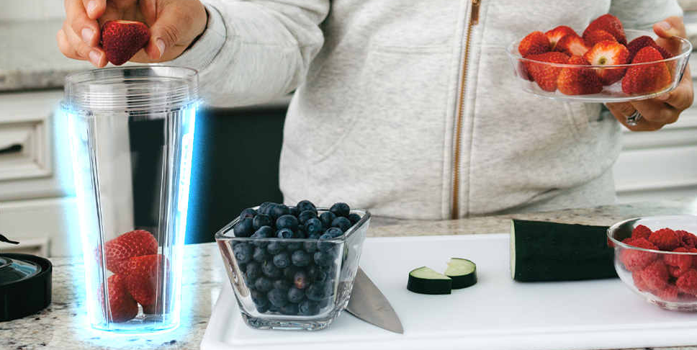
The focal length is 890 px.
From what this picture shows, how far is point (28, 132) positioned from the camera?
6.04 ft

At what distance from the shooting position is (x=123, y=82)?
781mm

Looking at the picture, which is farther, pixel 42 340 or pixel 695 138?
pixel 695 138

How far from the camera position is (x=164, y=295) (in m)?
0.80

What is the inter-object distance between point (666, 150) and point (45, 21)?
171cm

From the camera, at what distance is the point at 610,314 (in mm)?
798

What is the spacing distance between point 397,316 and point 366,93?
1.77 ft

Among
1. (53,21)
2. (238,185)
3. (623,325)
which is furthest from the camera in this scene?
(53,21)

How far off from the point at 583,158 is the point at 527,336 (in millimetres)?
605

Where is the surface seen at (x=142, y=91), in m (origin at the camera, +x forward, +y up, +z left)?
(0.77, 0.07, 0.18)

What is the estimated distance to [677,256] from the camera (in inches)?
29.9

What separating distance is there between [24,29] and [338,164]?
1.34m

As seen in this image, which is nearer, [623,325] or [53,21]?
[623,325]

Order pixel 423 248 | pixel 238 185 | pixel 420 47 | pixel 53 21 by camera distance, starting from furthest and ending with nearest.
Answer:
pixel 53 21, pixel 238 185, pixel 420 47, pixel 423 248

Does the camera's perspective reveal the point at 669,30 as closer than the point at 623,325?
No

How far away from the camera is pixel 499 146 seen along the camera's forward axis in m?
1.25

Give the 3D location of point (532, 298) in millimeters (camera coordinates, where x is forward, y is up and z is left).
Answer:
(843, -117, -174)

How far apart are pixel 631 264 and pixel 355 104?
583mm

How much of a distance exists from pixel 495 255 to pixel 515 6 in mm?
405

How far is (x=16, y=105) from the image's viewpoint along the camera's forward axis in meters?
1.82

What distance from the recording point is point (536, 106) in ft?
4.14

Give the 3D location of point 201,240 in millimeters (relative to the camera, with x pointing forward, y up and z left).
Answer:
(2026, -147, 330)

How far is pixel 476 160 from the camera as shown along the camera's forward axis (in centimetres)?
126
